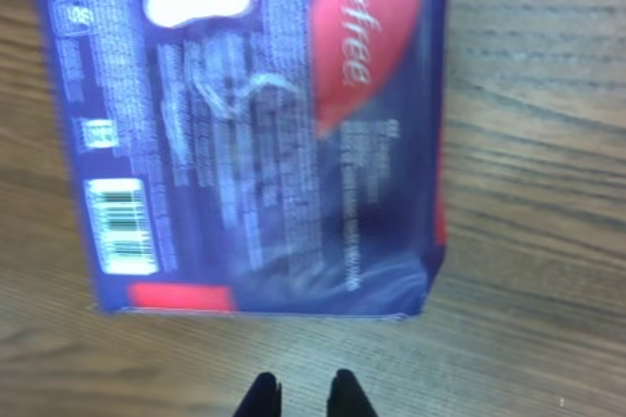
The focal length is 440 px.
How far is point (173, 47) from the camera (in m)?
0.118
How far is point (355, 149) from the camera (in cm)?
11.6
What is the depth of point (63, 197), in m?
0.213
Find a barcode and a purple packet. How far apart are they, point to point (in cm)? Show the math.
Barcode: at (122, 223), depth ~ 14.0 cm
Purple packet: at (265, 147), depth ~ 12.0 cm
Gap across the image ~ 5.2 cm
Depth gap = 14.0 - 12.0 = 2.0 cm
Straight-line distance = sqrt(gap across the image**2 + depth gap**2) = sqrt(5.2**2 + 2.0**2) = 5.6 cm
